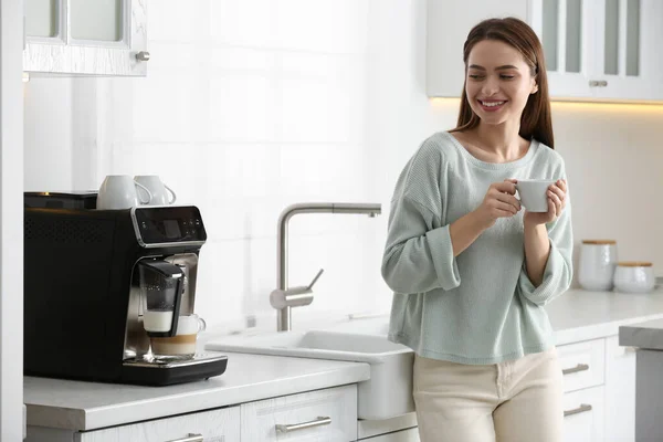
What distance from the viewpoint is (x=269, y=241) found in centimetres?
436

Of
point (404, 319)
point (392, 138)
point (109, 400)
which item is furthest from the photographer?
point (392, 138)

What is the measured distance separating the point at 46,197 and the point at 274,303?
3.82 ft

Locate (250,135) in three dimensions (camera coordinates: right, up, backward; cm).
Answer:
(-21, 22, -426)

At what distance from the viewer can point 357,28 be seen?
4.69 metres

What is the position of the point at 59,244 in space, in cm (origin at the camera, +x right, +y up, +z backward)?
(-51, -4, -307)

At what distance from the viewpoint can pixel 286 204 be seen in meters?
4.42

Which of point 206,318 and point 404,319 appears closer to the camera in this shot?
point 404,319

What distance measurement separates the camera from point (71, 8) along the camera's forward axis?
3053mm

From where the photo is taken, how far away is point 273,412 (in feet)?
10.2

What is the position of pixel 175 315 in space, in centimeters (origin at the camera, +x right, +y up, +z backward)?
(-29, -17, -300)

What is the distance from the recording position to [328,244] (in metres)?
4.63

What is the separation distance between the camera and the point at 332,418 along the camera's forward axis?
327 centimetres

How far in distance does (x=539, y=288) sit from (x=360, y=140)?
1.59 metres

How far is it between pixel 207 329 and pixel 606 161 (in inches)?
97.1

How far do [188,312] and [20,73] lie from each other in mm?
983

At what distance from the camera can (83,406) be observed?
267 cm

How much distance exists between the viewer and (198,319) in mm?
3119

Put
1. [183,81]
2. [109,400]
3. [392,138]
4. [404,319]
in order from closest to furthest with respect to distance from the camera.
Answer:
[109,400] → [404,319] → [183,81] → [392,138]

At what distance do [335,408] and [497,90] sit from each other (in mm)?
712

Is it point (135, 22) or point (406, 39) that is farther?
point (406, 39)

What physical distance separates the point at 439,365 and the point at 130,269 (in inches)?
26.9

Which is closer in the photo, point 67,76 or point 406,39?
point 67,76
